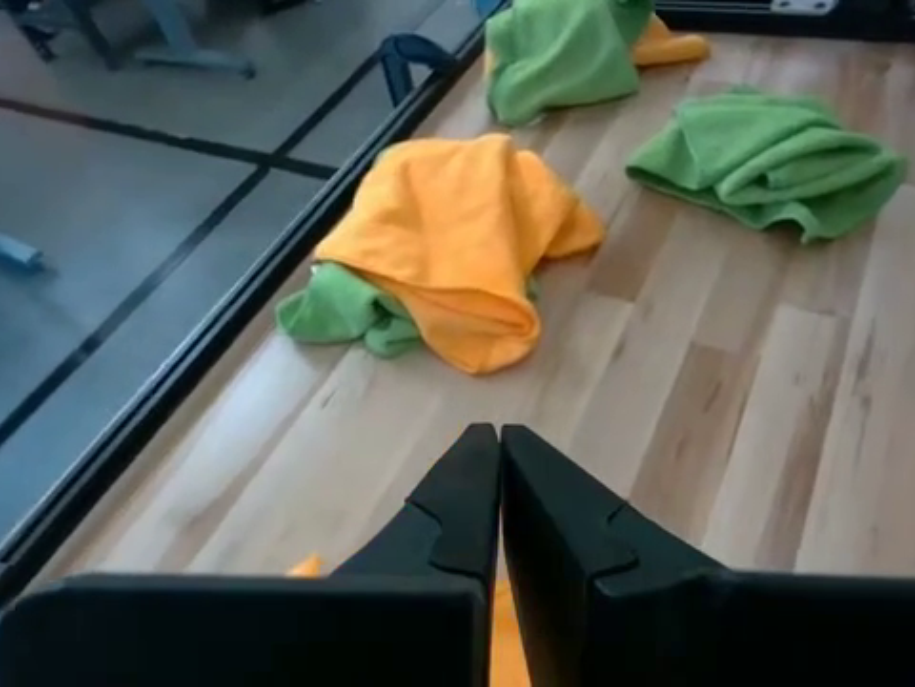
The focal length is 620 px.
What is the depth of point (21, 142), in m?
2.808
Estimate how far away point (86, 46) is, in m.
3.375
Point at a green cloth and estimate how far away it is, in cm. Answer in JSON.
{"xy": [753, 153], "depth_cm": 44.4}
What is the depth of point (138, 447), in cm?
44.4
